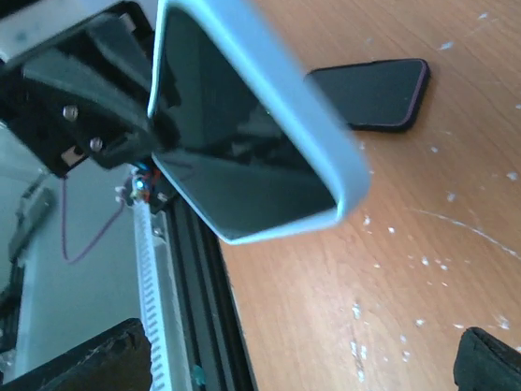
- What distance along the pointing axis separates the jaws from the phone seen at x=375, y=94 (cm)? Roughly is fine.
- Roughly 31cm.
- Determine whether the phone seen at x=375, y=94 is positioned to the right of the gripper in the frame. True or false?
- True.
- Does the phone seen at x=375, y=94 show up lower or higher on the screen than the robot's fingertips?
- Higher.
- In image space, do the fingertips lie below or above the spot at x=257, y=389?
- Above.
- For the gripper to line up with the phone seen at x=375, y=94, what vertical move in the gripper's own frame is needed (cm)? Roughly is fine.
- 1cm up.
